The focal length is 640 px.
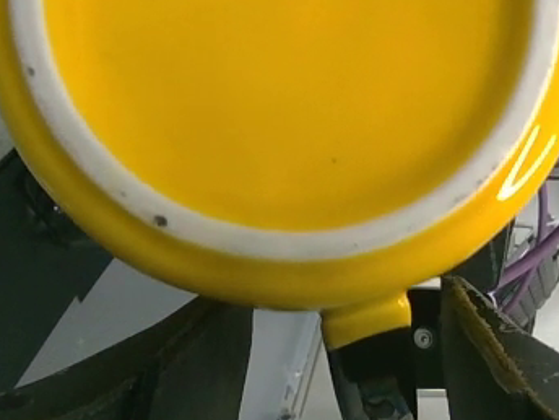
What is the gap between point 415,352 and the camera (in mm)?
252

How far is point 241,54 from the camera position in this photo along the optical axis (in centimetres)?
8.3

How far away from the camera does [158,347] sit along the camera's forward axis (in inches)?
3.93

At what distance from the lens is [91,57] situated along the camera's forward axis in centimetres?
8.5

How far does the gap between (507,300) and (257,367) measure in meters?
0.341

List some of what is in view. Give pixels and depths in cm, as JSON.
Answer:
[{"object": "handle", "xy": [369, 315], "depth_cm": 8.8}]

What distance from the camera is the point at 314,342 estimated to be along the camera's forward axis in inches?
39.67

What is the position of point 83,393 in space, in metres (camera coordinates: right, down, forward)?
(-0.024, 0.022, 0.082)

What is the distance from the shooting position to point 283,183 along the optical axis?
8.0cm

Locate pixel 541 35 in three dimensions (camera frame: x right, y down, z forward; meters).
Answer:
(0.033, -0.022, 0.077)

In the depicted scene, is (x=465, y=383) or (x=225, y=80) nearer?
(x=225, y=80)

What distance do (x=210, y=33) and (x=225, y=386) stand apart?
0.070 meters

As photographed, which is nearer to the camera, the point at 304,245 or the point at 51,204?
the point at 304,245

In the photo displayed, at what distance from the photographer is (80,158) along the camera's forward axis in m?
0.079

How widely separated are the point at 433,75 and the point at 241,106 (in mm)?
25

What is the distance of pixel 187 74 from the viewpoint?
0.084 m

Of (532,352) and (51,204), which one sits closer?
(532,352)
